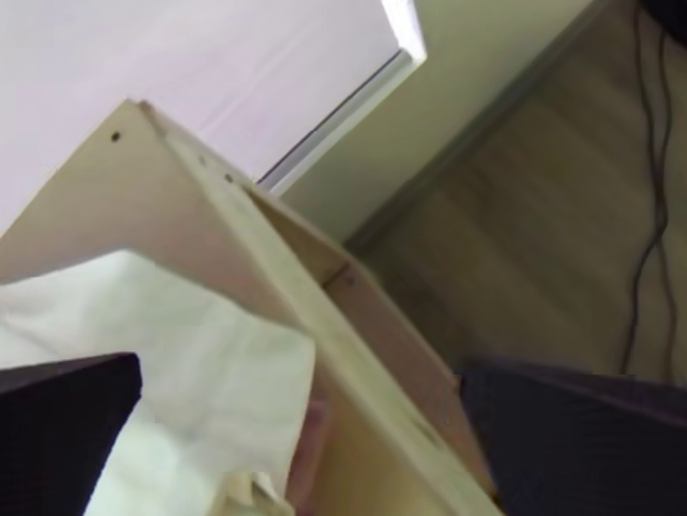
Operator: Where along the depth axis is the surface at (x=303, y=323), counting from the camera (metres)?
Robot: About 0.245 m.
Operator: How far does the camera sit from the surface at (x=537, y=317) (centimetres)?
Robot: Maybe 106.7 cm.
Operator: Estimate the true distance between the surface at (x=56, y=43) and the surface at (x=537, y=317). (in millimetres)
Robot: About 1016 mm.
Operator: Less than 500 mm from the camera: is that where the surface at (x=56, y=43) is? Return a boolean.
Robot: true
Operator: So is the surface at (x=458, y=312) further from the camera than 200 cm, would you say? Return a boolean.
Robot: false
